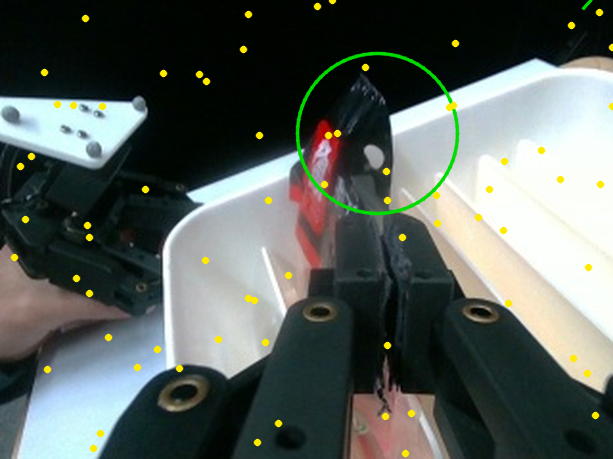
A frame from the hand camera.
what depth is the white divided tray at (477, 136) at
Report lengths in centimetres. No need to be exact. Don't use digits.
Twenty-two centimetres
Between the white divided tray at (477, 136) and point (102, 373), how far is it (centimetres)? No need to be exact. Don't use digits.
Twenty-six centimetres
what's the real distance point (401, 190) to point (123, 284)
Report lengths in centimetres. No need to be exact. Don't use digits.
Fifteen centimetres
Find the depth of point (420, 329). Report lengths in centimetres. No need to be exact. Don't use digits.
Eight centimetres
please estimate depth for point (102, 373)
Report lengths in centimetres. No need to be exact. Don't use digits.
Twenty-six centimetres
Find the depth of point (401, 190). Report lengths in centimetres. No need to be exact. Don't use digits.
Twenty-two centimetres
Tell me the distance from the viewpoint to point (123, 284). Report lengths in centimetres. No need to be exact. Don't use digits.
Twenty-two centimetres
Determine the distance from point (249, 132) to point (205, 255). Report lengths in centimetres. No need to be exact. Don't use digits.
Ninety-five centimetres
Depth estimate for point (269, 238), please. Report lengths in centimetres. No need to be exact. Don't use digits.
Twenty-two centimetres
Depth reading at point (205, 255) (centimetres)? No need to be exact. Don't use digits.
Twenty-one centimetres
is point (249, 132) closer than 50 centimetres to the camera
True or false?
False
